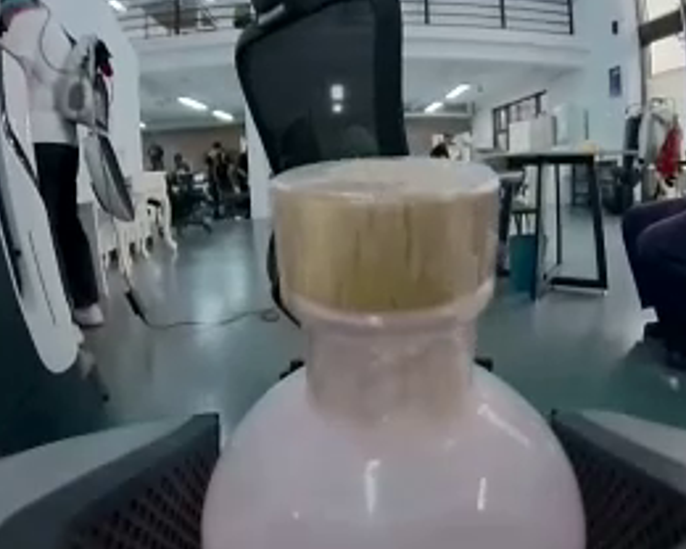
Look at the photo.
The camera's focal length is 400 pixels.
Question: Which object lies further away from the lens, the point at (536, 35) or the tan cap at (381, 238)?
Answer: The point at (536, 35).

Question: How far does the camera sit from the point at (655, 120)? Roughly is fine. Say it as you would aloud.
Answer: Twelve feet.

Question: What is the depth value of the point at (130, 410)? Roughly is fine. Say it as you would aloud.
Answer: Four feet.

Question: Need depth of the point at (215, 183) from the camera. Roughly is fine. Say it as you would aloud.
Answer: Nineteen feet.

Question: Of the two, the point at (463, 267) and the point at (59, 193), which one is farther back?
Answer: The point at (59, 193).

